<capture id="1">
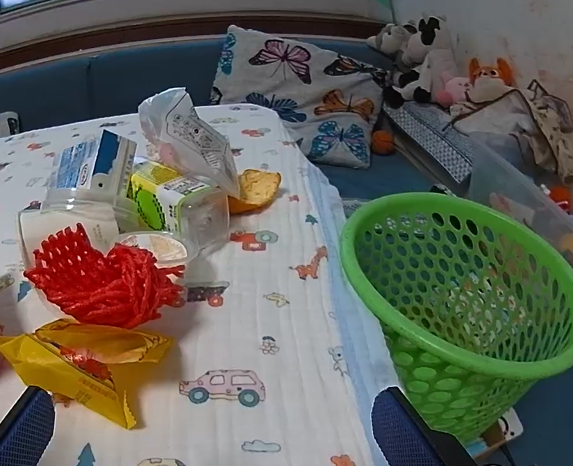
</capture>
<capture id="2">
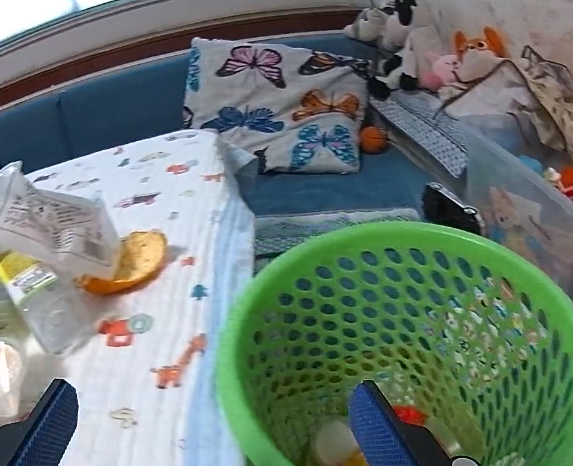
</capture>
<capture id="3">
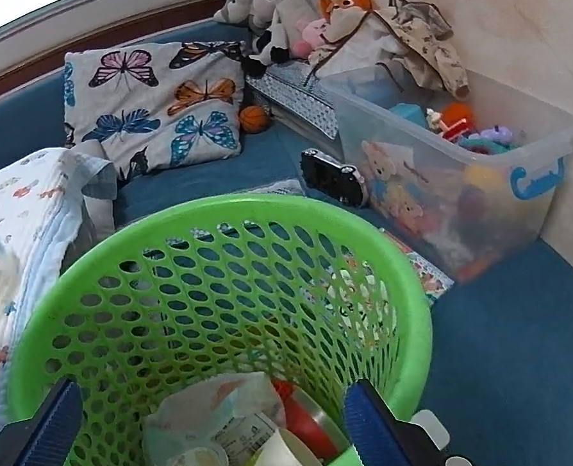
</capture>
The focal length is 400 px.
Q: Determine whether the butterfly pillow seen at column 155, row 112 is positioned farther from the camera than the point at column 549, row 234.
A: yes
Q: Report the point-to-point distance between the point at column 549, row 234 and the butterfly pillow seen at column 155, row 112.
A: As the crow flies, the point at column 549, row 234 to the butterfly pillow seen at column 155, row 112 is 42.7 in.
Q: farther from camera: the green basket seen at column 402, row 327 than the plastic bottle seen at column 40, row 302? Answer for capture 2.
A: yes
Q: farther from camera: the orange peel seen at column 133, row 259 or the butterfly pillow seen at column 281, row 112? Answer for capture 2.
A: Comparing how far the orange peel seen at column 133, row 259 and the butterfly pillow seen at column 281, row 112 are from the camera, the farther is the butterfly pillow.
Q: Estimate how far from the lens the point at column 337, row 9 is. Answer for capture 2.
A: The point at column 337, row 9 lies at roughly 59.9 in from the camera.
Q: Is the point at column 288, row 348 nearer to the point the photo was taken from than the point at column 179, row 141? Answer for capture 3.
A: yes
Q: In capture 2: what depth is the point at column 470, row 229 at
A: Relative to the camera, the point at column 470, row 229 sits at a depth of 30.1 in.
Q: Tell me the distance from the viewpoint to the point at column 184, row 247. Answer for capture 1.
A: The camera sees the point at column 184, row 247 at a depth of 12.4 in.
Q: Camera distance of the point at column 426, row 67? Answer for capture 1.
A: The point at column 426, row 67 lies at roughly 49.0 in from the camera.
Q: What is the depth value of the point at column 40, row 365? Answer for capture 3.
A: The point at column 40, row 365 sits 8.7 in from the camera.
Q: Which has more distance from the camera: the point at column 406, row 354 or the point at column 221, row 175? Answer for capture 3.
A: As for the point at column 221, row 175 and the point at column 406, row 354, the farther away is the point at column 221, row 175.
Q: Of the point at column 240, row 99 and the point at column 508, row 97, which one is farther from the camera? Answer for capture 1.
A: Comparing the point at column 240, row 99 and the point at column 508, row 97, the more distant object is the point at column 240, row 99.
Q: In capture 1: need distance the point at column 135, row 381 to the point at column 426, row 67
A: The point at column 426, row 67 lies at a distance from the point at column 135, row 381 of about 53.6 in.
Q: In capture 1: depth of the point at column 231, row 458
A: The distance between the camera and the point at column 231, row 458 comes out to 7.6 in.
